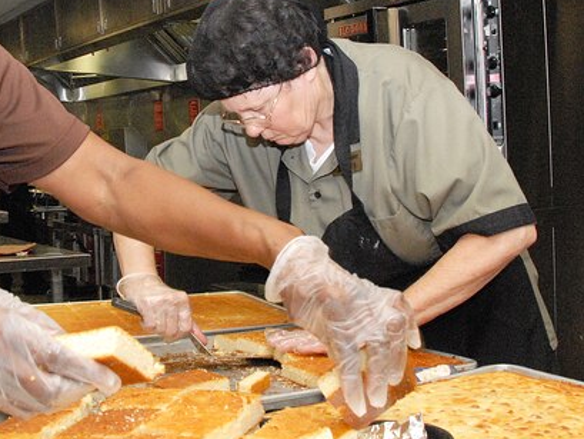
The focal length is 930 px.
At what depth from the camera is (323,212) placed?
2.55 metres

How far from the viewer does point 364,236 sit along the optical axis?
2.52 m

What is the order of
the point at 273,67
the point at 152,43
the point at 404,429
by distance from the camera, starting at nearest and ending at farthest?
the point at 404,429 → the point at 273,67 → the point at 152,43

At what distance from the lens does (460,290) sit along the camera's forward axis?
2.36m

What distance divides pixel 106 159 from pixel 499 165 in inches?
40.3

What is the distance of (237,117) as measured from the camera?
8.10ft

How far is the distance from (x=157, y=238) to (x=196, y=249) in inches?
3.2

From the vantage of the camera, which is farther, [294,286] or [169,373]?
[169,373]

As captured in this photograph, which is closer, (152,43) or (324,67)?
(324,67)

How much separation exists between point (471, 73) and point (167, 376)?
103 inches

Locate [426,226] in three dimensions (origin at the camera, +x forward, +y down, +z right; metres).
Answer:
(2.47, 0.02, 0.35)

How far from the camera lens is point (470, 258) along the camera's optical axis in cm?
235

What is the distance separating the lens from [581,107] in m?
4.24

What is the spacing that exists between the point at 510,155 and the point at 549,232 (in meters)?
0.41

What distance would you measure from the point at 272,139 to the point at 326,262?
0.93m

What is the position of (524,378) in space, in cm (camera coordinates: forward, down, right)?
(185, 30, 44)

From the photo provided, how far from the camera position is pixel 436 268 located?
7.74ft

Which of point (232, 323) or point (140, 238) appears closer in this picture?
point (140, 238)

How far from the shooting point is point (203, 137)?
2.82 meters

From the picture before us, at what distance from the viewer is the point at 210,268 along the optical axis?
6551 mm

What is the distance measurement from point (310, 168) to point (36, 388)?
152 centimetres

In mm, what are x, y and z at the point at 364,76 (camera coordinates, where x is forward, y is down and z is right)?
(2450, -375, 190)

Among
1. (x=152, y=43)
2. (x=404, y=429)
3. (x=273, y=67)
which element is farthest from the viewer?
(x=152, y=43)
